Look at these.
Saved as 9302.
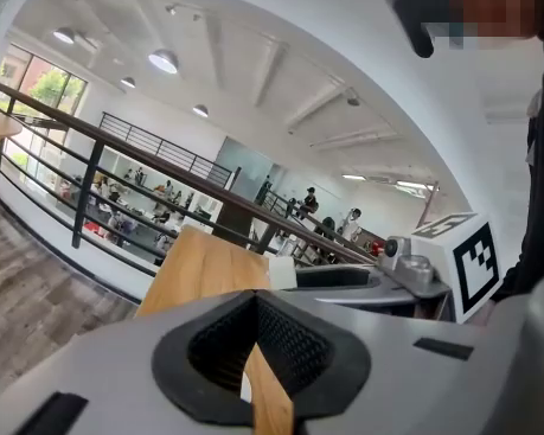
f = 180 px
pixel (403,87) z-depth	102.0 cm
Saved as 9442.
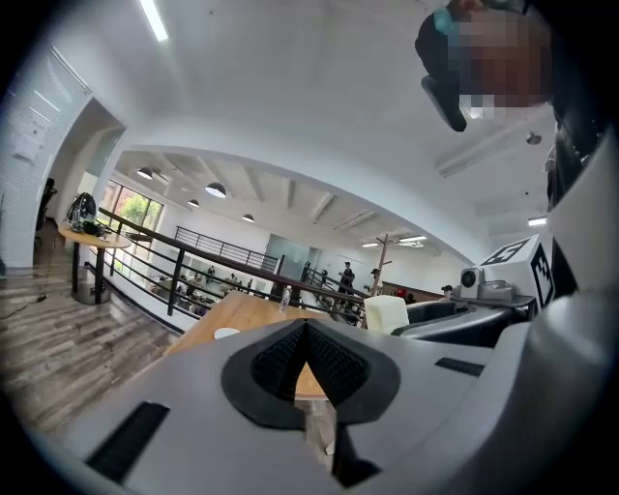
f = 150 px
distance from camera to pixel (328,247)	725.6 cm
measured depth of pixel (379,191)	168.4 cm
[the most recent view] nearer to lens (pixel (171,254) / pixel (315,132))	pixel (315,132)
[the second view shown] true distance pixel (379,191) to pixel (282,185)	406.6 cm
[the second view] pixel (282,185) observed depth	499.5 cm
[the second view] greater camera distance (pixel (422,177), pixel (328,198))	pixel (328,198)
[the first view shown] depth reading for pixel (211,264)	67.2 cm
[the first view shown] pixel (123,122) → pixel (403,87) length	803.9 cm
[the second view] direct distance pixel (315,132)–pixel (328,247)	590.5 cm
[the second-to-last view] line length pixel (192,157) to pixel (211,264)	646.3 cm
